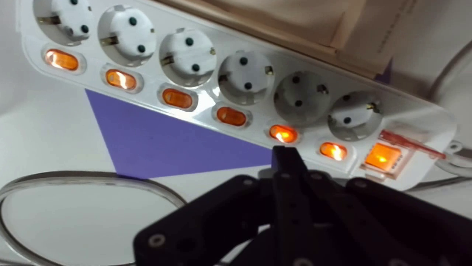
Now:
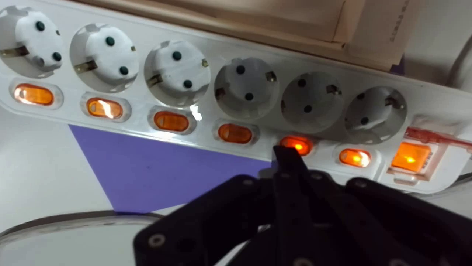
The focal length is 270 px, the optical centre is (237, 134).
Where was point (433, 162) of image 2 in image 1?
[402, 164]
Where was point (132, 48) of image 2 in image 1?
[152, 30]
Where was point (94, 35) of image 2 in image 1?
[119, 14]
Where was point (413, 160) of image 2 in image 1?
[384, 160]
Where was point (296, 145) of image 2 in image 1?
[283, 133]
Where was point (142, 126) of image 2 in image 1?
[152, 99]
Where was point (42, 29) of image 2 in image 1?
[75, 3]
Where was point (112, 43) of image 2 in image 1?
[134, 23]
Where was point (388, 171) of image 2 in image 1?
[361, 167]
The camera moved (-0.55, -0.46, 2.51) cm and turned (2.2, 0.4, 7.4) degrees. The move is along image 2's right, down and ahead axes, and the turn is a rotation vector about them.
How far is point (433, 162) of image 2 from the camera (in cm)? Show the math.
Same point in image 1: (402, 164)
Lens distortion: small
Without the rotation = (402, 164) rotated by (-2.2, -0.4, -7.4) degrees = (403, 153)
Parallax in x = 403 − 433 = -30 px
Pixels from centre = 403 − 237 = 166 px
Depth = (focal length × move right − pixels from centre × move ahead) / parallax = (270 × (-0.55) − 166 × 2.51) / (-30) = (-148.5 − 416.66) / (-30) = -565.16 / (-30) = 18.8 cm
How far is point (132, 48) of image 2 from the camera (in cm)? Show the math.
Same point in image 1: (152, 30)
Lens distortion: small
Without the rotation = (152, 30) rotated by (-2.2, -0.4, -7.4) degrees = (139, 53)
Parallax in x = 139 − 132 = 7 px, too small to triangulate
Depth by eye ≈ 15.9 cm
